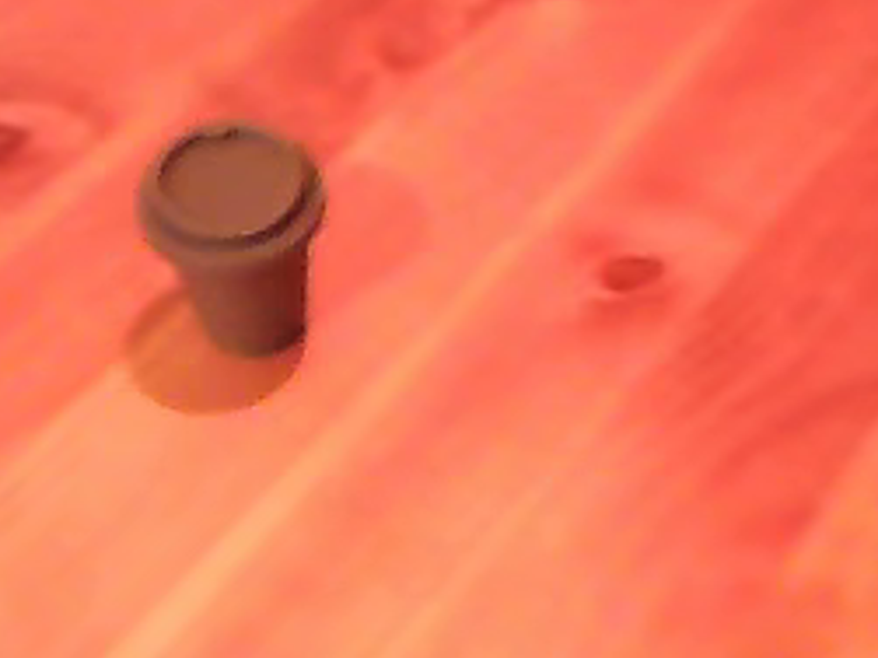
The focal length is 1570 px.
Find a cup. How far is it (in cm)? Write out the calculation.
Pixel: (229, 201)
Endpoints: (209, 335), (243, 128)
Apparent span = √((243 - 209)² + (335 - 128)²) = 210 px
True span ≈ 4.3 cm
Depth = focal length · true span / apparent span = 1570 · 4.3 / 210 = 32.1 cm
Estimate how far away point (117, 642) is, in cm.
29.0
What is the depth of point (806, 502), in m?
0.314
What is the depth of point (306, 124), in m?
0.372
